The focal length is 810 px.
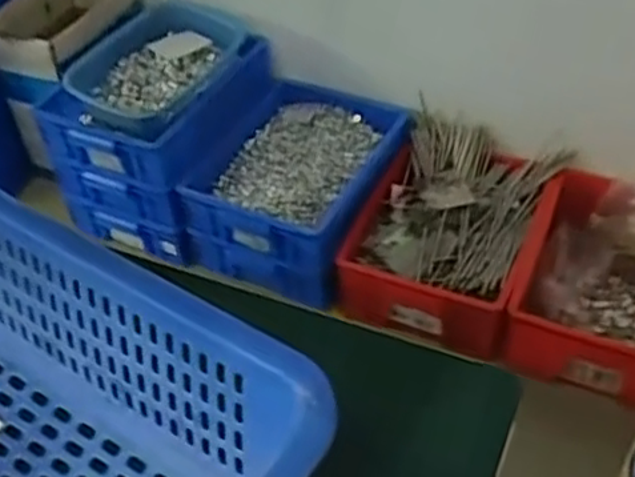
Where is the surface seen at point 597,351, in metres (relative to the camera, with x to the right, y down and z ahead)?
(0.447, 0.180, 1.293)

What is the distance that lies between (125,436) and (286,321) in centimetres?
13.3

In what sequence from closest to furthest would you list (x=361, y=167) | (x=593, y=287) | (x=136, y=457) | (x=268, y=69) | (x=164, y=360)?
1. (x=164, y=360)
2. (x=136, y=457)
3. (x=593, y=287)
4. (x=361, y=167)
5. (x=268, y=69)

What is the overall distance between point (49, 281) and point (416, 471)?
25.5 cm

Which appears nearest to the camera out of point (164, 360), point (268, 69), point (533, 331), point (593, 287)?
point (164, 360)

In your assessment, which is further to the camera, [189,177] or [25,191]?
[25,191]

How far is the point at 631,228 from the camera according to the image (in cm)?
156.2

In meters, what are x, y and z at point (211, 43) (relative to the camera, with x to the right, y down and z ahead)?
(-0.243, -0.445, 1.835)

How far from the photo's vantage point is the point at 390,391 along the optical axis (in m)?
0.514

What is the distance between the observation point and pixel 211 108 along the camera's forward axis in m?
1.720

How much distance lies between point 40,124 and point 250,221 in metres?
0.512

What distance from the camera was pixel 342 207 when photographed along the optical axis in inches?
61.87

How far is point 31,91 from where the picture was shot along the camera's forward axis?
1.852 meters

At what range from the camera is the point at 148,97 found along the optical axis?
5.545 ft

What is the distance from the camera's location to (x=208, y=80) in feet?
5.568

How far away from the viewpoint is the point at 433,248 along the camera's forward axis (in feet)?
4.918

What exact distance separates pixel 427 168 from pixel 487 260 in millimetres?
368

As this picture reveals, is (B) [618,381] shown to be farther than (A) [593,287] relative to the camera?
No

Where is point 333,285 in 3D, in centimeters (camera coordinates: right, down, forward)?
(3.1, 9.1, 155.0)

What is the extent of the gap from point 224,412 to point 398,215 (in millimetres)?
1223

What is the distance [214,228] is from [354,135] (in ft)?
1.305

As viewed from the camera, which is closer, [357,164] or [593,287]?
[593,287]

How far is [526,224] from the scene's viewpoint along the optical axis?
1.549 meters
